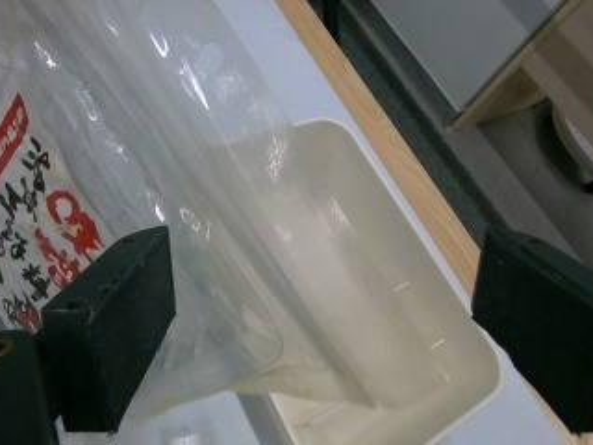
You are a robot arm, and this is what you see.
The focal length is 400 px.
Distance of the surface at (267,34) from camera < 1 meter? (yes/no)
Yes
Check whether the distance from the camera to the surface at (482,114) exceeds 0.8 meters. (yes/no)
Yes
Let me know how far beyond the surface at (369,165) the surface at (523,143) sits along the viewing direction.
1.28 meters
Who's farther from the camera here, the surface at (530,49) or the surface at (475,127)?
The surface at (475,127)
